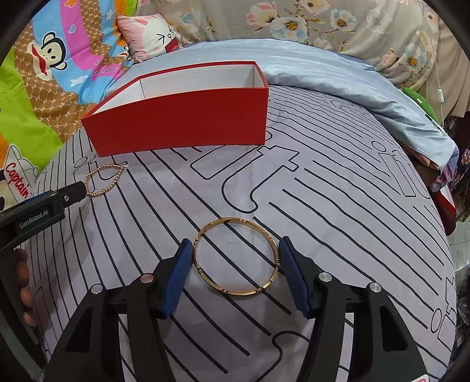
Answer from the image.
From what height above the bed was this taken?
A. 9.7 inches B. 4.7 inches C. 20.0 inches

B

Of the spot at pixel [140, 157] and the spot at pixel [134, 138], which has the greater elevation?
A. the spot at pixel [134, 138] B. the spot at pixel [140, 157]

A

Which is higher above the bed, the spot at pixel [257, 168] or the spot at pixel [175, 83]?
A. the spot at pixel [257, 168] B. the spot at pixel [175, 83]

B

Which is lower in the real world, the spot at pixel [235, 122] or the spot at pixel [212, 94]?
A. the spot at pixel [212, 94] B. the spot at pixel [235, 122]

B

